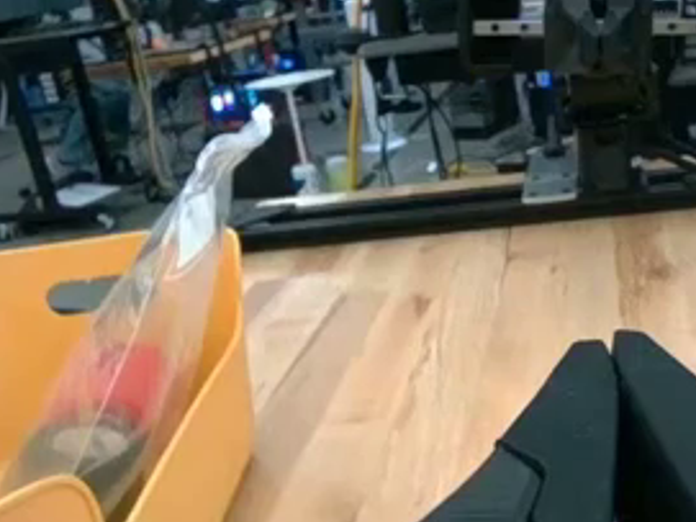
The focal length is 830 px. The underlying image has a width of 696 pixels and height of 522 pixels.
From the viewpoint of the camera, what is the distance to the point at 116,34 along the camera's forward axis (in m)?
4.491

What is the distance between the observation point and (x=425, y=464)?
448 millimetres

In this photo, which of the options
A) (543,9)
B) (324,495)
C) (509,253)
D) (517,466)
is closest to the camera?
(517,466)

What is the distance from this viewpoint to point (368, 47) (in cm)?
122.8

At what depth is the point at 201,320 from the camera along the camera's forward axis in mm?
385

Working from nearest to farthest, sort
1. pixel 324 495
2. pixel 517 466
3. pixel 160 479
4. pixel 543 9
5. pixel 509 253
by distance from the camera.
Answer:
1. pixel 517 466
2. pixel 160 479
3. pixel 324 495
4. pixel 543 9
5. pixel 509 253

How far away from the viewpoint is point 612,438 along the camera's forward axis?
0.235 ft

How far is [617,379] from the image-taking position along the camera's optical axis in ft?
0.278

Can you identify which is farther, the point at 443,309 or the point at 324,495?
the point at 443,309

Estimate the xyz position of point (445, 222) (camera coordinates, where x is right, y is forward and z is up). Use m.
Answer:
(0.094, 0.786, 0.036)

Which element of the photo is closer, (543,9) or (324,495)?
(324,495)

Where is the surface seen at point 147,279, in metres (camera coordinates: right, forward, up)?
(-0.073, 0.343, -0.007)

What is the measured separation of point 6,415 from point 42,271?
84mm

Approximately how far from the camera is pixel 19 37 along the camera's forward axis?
4122mm

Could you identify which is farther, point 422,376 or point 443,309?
point 443,309

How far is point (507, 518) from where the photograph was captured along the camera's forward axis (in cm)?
6.0

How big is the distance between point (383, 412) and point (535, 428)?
17.27 inches

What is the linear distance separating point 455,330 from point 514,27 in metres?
0.217

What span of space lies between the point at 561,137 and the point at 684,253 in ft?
0.741

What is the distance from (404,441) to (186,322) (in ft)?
0.526

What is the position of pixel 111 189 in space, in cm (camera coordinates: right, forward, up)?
(-119.9, 475.6, 38.4)

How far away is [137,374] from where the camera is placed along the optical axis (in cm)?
35.8

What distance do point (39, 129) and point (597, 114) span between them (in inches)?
189.86
